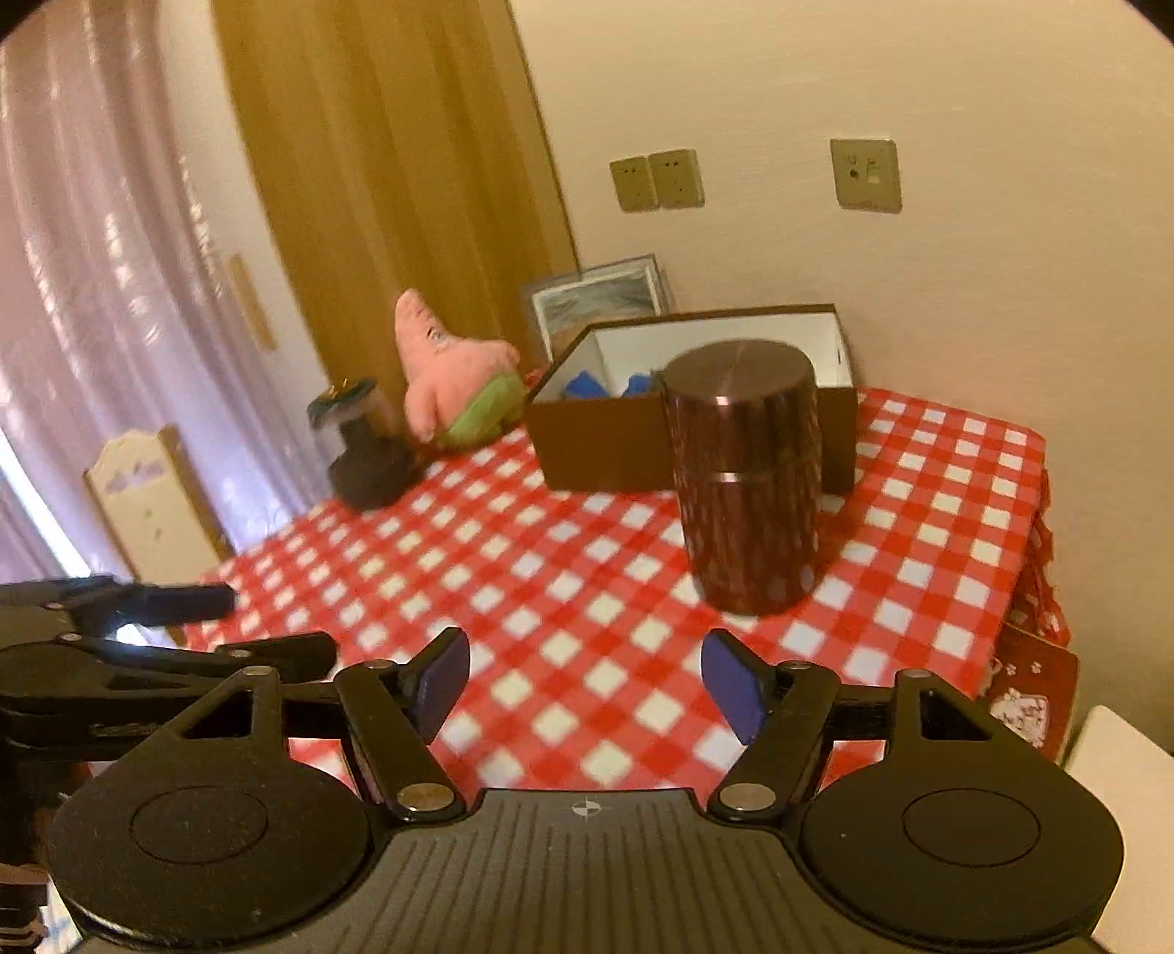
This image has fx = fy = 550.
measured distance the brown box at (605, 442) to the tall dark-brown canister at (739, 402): 252 mm
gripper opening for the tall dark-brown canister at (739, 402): 103 mm
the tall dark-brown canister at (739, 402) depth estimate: 307 mm
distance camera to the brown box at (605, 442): 550 mm
